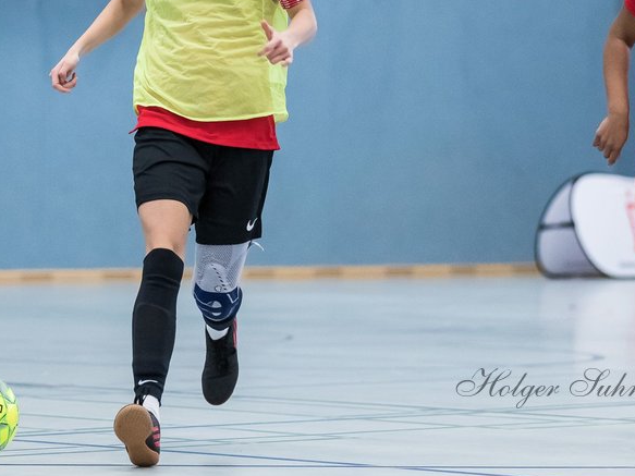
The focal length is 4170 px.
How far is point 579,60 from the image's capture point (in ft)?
133

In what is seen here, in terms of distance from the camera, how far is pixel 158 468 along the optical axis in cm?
1024

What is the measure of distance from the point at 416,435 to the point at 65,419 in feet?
4.55

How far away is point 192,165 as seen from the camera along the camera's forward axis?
1127cm

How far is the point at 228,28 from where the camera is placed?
1141 centimetres

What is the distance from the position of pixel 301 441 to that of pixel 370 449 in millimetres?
436

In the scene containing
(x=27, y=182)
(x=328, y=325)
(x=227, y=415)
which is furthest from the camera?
(x=27, y=182)

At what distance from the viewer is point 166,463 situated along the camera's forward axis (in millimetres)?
10484

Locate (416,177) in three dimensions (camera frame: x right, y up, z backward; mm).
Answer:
(914, 563, -38507)

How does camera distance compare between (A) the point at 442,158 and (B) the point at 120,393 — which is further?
(A) the point at 442,158

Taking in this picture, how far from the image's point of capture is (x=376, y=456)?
10.9 meters

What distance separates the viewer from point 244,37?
11451 millimetres

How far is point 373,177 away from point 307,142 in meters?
1.12

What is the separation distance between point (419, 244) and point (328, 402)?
2449cm

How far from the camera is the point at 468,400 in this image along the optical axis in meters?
14.3

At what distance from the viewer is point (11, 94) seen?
112 feet

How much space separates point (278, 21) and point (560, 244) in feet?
83.0

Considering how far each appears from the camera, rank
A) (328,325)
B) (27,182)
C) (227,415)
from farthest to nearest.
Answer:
1. (27,182)
2. (328,325)
3. (227,415)

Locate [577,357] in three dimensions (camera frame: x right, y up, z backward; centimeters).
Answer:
(113, -52, -1823)

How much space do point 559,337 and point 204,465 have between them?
10.7 metres

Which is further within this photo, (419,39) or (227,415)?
(419,39)

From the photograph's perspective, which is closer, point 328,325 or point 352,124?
point 328,325

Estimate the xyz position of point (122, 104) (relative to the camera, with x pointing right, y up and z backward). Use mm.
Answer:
(-1643, 1129, -35139)
